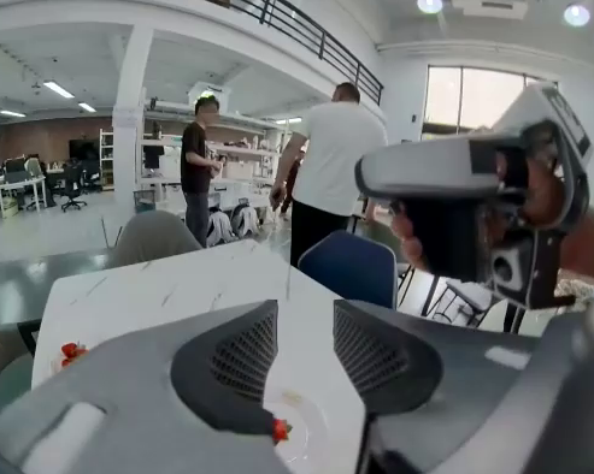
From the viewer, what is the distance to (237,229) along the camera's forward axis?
94.64 inches

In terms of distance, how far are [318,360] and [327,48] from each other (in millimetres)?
4537

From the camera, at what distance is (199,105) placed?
48.92 inches

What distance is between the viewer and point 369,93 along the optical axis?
3719mm

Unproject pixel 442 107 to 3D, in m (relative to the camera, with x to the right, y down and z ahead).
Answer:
(3.819, -3.305, 3.190)

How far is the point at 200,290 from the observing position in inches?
17.73

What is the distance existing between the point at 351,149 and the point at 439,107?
500.7 cm

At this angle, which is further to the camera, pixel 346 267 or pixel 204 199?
pixel 204 199

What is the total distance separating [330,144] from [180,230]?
2.989ft

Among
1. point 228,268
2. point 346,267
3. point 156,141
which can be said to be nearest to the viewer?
point 228,268

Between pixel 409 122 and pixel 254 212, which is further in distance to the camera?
pixel 409 122

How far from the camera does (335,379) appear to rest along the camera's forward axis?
0.943ft

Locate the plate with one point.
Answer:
[315,422]

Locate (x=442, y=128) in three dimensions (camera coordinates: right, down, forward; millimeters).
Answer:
(3761, -2728, 3347)

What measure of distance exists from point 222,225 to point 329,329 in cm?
194.0

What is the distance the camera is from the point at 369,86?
3.592 metres

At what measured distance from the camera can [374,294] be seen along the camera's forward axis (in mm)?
642

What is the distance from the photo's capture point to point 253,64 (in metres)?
1.785
